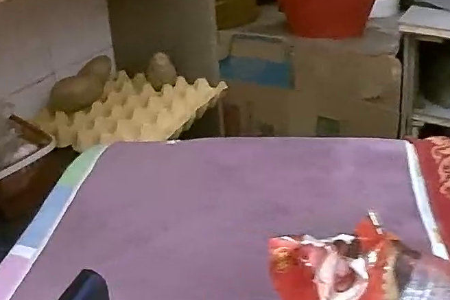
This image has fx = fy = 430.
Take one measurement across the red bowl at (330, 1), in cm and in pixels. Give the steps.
True size ≈ 18.3 cm
Edges: (278, 2), (374, 2)
Apparent size = 374 - 278 = 96 px
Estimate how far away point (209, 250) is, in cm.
32.6
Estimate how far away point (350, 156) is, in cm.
42.7
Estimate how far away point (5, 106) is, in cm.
53.2
